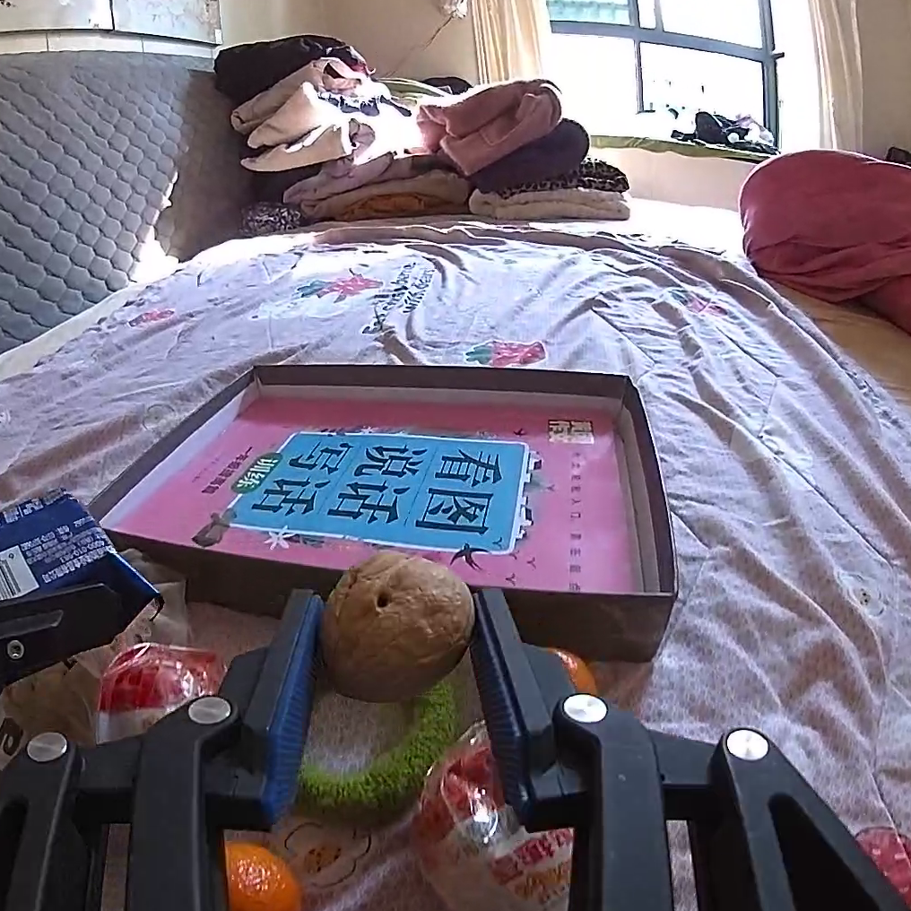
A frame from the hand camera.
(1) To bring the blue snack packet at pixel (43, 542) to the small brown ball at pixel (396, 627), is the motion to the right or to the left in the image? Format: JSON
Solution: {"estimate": "right"}
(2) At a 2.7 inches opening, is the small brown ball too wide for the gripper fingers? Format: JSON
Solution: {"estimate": false}
